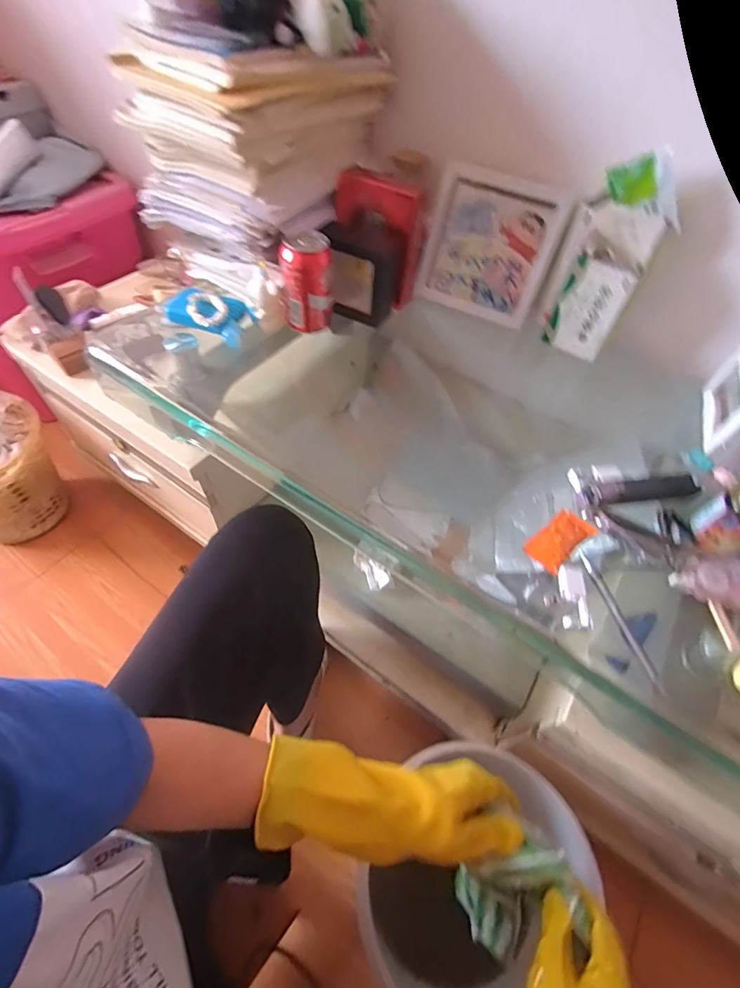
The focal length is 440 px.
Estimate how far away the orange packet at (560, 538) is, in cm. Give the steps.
Opposite edges: (536, 563), (581, 517)
Physical size ~ 6.4 cm
Size in pixels = sqrt((581 - 536)**2 + (563 - 517)**2) = 64 px
Depth = focal length * physical size / size in pixels = 440 * 6.4 / 64 = 44.0 cm
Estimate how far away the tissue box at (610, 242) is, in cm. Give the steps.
Opposite edges: (667, 151), (544, 342)
Physical size ~ 29.0 cm
Size in pixels = sqrt((667 - 544)**2 + (342 - 151)**2) = 227 px
Depth = focal length * physical size / size in pixels = 440 * 29.0 / 227 = 56.2 cm
